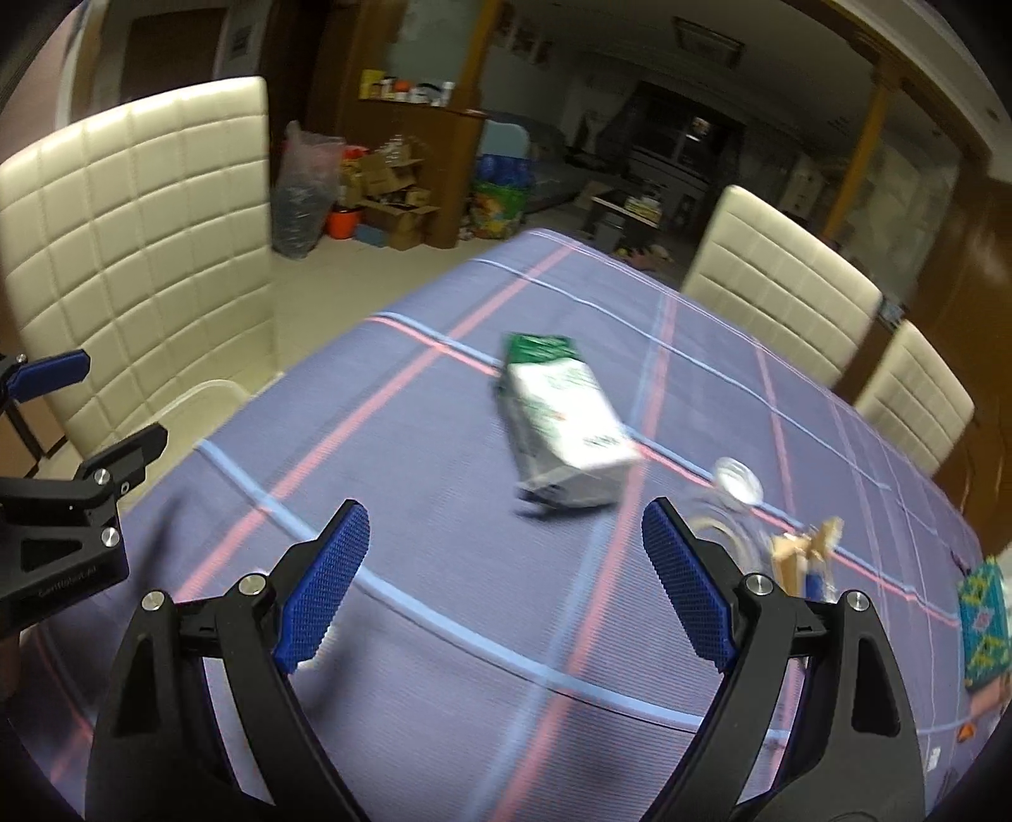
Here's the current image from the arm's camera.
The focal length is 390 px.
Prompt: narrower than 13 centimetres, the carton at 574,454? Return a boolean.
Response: True

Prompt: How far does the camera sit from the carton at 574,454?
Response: Somewhere near 7.2 inches.

